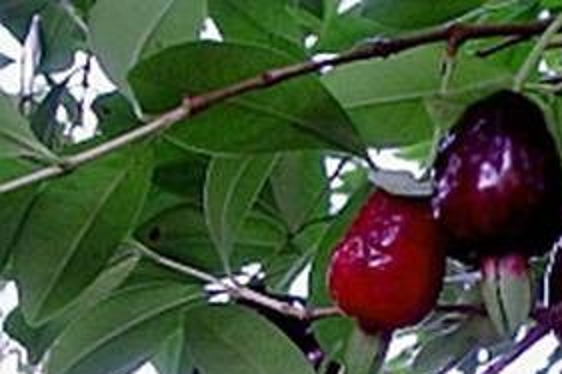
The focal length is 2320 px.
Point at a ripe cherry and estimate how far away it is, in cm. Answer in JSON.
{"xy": [501, 197], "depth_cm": 33.6}
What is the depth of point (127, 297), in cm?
45.6
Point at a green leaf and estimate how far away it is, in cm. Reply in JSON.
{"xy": [247, 111], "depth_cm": 38.3}
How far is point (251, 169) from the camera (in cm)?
42.5
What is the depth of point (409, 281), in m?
0.352
